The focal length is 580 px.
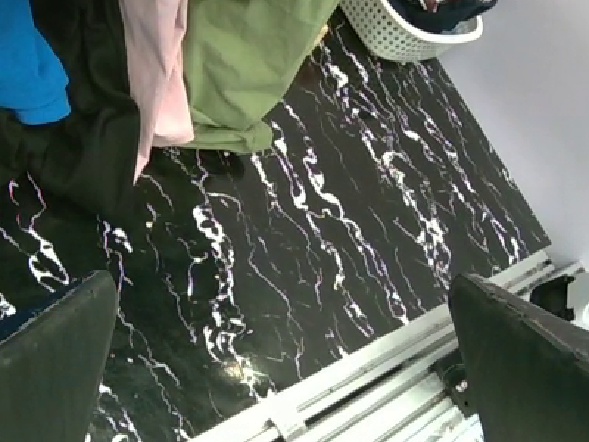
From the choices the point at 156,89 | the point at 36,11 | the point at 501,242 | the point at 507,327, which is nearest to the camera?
the point at 507,327

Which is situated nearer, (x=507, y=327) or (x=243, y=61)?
(x=507, y=327)

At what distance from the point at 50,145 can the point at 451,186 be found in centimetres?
55.9

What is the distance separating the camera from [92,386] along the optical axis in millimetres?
130

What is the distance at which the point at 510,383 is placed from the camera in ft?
0.369

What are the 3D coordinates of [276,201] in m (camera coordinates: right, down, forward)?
(-0.021, -0.022, 0.650)

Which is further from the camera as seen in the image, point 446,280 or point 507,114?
point 507,114

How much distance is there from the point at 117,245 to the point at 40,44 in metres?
0.182

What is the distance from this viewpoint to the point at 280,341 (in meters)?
0.570

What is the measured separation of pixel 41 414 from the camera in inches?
4.06

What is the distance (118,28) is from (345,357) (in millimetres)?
387

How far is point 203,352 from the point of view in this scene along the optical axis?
0.523m

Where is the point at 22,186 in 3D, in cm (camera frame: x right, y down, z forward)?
(-24.0, -3.1, 50.5)

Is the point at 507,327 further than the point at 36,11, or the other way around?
the point at 36,11

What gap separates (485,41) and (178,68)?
61.4 centimetres

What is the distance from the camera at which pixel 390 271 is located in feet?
2.275

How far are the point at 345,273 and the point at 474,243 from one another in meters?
0.248

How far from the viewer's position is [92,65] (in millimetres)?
496

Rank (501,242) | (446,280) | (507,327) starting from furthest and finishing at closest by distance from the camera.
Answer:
(501,242), (446,280), (507,327)

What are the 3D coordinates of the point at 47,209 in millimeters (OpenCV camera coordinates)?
(-219, -10, 507)

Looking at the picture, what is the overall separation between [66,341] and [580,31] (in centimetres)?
90.8

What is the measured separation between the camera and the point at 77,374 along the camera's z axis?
11.9 centimetres

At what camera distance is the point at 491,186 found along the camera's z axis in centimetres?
89.3
